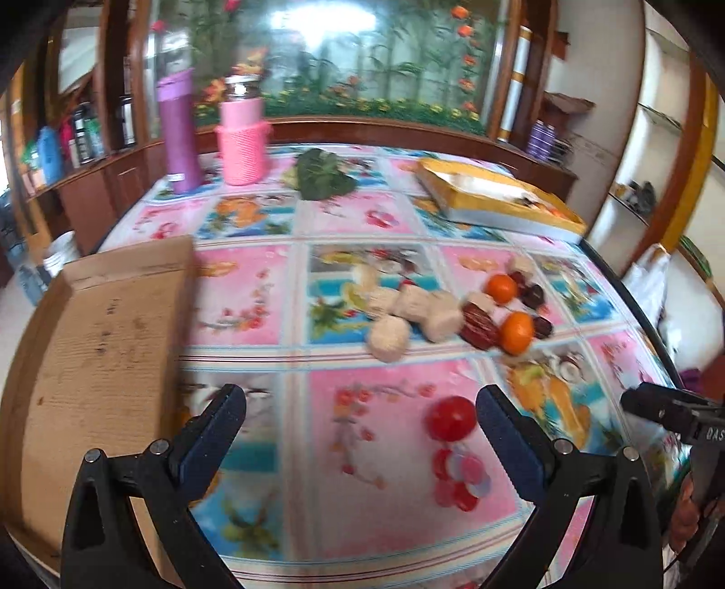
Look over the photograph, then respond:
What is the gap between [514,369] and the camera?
202 millimetres

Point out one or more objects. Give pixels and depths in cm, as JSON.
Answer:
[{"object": "table", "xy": [254, 290], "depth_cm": 23.7}, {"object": "red tomato", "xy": [450, 418], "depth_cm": 14.6}]

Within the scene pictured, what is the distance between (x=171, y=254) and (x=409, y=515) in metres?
0.29

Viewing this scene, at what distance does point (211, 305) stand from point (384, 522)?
0.21 m

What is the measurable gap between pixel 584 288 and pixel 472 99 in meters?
1.34

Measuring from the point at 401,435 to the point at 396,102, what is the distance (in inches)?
55.77

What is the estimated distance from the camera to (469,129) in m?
1.17

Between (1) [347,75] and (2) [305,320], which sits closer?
(2) [305,320]

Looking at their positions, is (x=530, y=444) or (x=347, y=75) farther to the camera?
(x=347, y=75)

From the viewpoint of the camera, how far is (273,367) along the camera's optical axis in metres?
0.19

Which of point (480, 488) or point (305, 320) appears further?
point (305, 320)

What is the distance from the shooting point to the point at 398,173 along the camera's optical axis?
480mm

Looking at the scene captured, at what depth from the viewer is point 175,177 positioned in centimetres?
35.8

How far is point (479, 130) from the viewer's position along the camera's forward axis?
1.17 metres

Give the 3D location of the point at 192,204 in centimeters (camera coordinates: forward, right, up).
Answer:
(35.1, -26.0, 15.5)

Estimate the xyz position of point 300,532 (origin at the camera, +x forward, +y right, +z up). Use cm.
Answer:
(11.2, -3.3, -12.4)

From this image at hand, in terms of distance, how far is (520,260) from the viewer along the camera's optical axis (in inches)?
10.94

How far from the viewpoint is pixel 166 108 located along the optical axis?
270 mm
